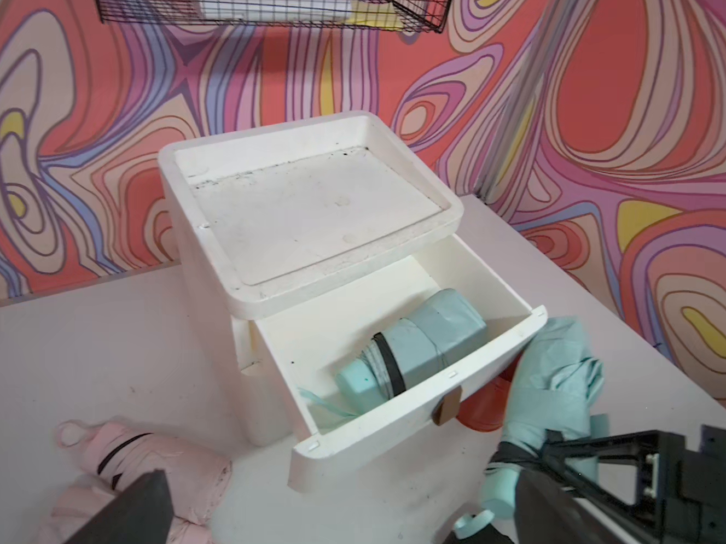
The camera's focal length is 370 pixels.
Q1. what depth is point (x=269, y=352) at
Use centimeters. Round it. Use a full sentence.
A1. From where the picture was taken, point (x=269, y=352) is about 28 cm away.

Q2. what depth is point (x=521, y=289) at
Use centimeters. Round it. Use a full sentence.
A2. From where the picture was taken, point (x=521, y=289) is about 73 cm away.

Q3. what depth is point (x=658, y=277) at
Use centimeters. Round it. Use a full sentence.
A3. From where the picture was taken, point (x=658, y=277) is about 71 cm away.

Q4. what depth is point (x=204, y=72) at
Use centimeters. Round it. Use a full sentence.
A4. From where the picture was taken, point (x=204, y=72) is about 52 cm away.

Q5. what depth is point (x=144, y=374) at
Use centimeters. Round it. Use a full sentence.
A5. From where the picture was taken, point (x=144, y=374) is about 48 cm away.

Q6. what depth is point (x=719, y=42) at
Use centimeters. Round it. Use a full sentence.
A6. From where the picture was taken, point (x=719, y=42) is about 58 cm away.

